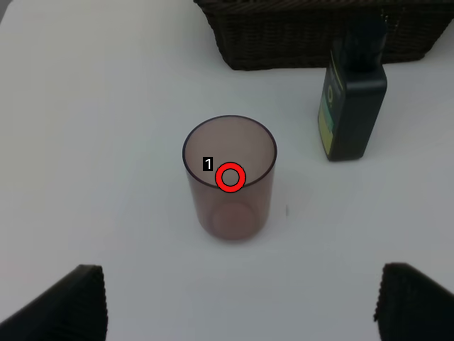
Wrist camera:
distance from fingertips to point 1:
10.2 inches
